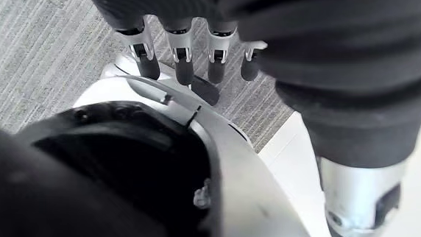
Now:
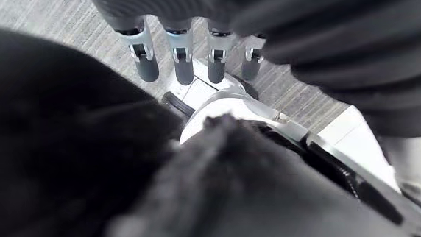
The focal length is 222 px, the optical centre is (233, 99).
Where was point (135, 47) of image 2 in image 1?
on the gripper
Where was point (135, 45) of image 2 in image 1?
on the gripper
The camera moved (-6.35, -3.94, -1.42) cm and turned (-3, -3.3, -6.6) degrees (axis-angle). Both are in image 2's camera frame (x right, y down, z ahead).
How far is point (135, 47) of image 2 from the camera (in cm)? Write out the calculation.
Same point in image 1: it moves with the camera, so can't triangulate
Depth by eye ≈ 14.0 cm
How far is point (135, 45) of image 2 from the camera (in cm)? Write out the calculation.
Same point in image 1: it moves with the camera, so can't triangulate
Depth by eye ≈ 13.6 cm
